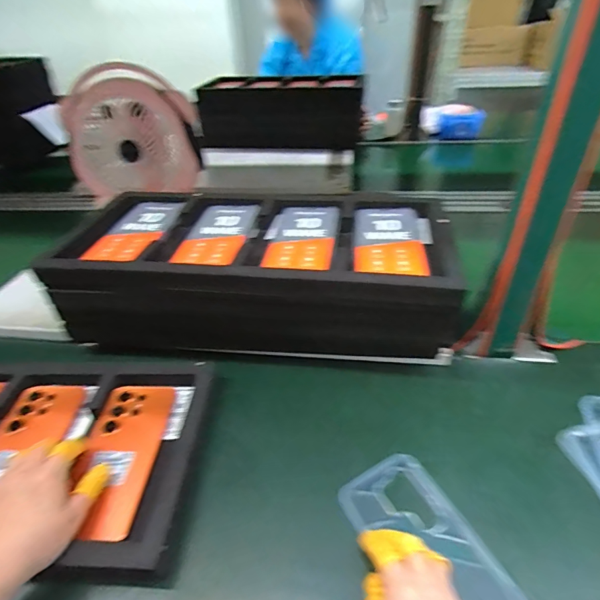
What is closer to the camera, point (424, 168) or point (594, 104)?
point (594, 104)

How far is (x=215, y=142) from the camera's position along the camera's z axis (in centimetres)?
122.2

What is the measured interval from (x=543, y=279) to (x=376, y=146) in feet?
3.138

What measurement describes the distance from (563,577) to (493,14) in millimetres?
2157

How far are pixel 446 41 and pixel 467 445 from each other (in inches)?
80.08

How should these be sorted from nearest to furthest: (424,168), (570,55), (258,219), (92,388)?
(570,55)
(92,388)
(258,219)
(424,168)

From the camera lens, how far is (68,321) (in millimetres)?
518

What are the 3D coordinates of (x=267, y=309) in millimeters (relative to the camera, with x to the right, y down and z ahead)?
(-36, 11, 450)

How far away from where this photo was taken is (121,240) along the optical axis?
0.532m

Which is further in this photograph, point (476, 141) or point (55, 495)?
point (476, 141)

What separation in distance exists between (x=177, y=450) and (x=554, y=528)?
36.6 cm

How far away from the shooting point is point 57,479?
359mm

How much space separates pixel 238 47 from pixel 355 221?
2.114 m

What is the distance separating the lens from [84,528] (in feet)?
1.163

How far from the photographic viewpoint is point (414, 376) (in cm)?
50.0

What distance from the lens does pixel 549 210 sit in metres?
0.399

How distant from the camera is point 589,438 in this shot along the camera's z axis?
16.05 inches

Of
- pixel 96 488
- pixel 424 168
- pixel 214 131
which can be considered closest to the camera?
pixel 96 488

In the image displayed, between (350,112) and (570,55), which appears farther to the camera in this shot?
(350,112)

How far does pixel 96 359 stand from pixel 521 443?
0.510 metres

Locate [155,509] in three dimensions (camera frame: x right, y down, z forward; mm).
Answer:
(-132, 191, 372)

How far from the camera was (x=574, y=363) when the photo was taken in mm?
505

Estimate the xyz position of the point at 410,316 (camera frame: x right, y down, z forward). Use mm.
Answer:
(117, 17, 433)
